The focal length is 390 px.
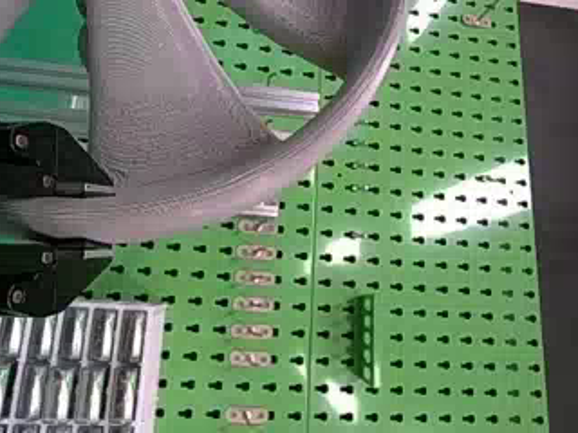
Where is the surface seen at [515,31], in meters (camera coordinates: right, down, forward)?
(0.560, -0.459, 0.991)

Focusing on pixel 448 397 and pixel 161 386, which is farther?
pixel 448 397

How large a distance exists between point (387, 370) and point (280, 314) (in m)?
0.238

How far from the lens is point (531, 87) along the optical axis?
3.408ft

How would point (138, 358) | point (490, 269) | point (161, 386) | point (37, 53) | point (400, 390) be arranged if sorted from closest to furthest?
point (138, 358)
point (37, 53)
point (161, 386)
point (400, 390)
point (490, 269)

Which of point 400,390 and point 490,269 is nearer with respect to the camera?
point 400,390

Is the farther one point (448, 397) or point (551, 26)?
point (551, 26)

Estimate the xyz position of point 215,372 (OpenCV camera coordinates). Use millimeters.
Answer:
(-137, 290, 714)

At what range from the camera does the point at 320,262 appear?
2.592ft

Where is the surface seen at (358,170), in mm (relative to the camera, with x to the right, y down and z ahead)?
(147, -98, 845)

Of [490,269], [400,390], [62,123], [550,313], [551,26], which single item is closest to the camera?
[62,123]

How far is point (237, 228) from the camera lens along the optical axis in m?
0.774

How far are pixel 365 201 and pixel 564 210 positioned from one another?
55.3cm

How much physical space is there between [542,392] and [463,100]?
0.654m

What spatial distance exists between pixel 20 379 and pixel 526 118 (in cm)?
120.0

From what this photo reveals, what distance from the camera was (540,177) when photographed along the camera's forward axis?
1004mm

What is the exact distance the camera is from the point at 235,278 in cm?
75.2

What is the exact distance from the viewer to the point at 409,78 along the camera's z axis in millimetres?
912

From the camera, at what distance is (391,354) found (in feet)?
2.556

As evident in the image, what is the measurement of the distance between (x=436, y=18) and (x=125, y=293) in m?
0.940

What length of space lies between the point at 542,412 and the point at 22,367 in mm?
955

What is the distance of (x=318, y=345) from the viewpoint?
0.757 meters

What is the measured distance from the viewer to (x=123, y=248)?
72.7 cm
